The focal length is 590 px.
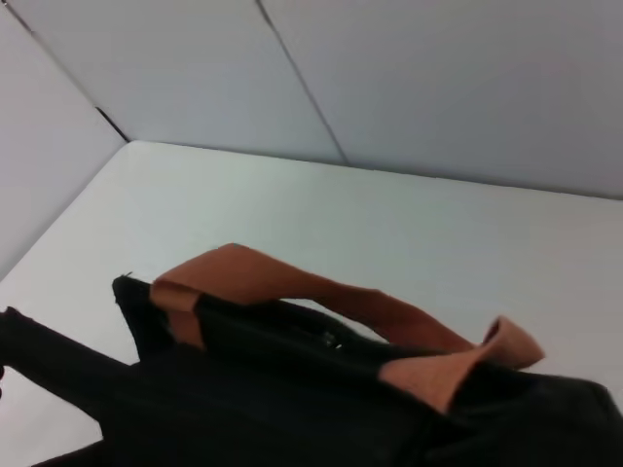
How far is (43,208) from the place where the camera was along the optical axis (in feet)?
2.612

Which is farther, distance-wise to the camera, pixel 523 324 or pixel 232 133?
pixel 232 133

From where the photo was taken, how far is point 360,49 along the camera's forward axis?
44.8 centimetres

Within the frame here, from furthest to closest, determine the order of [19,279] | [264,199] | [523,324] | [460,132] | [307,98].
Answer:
[19,279]
[264,199]
[307,98]
[460,132]
[523,324]

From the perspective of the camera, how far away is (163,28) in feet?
1.873

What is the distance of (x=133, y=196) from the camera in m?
0.748

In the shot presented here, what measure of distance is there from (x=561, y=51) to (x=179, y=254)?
0.421 m

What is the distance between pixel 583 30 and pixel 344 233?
0.264 m

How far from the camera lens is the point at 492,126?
446mm

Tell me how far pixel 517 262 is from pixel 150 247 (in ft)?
1.314

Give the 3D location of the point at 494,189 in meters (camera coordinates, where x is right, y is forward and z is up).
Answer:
(0.148, 0.495, 0.038)

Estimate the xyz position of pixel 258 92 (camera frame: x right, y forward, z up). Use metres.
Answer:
(-0.058, 0.578, 0.139)

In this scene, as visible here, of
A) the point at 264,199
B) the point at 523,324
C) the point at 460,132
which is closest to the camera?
the point at 523,324

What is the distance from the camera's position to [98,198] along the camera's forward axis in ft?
2.563

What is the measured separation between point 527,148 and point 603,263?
3.93 inches

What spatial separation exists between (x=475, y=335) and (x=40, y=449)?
401 millimetres

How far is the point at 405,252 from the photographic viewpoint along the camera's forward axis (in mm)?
495

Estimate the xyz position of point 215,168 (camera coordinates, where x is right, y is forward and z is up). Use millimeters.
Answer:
(-123, 705, 79)

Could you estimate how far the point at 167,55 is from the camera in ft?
2.001

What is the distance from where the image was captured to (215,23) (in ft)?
1.705

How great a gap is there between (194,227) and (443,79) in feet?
1.092

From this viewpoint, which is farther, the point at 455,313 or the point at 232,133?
the point at 232,133

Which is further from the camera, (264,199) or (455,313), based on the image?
(264,199)
